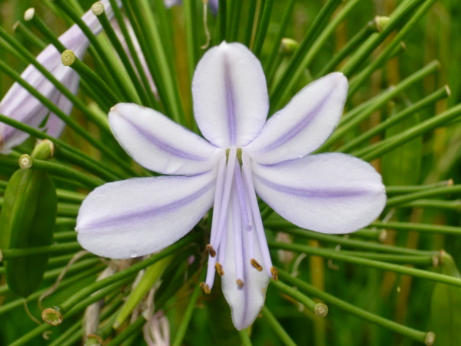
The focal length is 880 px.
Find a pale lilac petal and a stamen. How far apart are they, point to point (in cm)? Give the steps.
Pale lilac petal: pixel (142, 214), depth ≈ 12.2 cm
Stamen: pixel (256, 214), depth ≈ 12.8 cm
Difference in the image plane ≈ 1.6 cm
Depth difference = 12.8 - 12.2 = 0.6 cm
Straight-line distance = √(difference in the image plane² + depth difference²) = √(1.6² + 0.6²) = 1.7 cm
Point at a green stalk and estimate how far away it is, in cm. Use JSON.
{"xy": [349, 241], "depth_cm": 15.5}
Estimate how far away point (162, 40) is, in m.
0.17
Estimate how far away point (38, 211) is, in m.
0.12
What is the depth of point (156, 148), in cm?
12.2
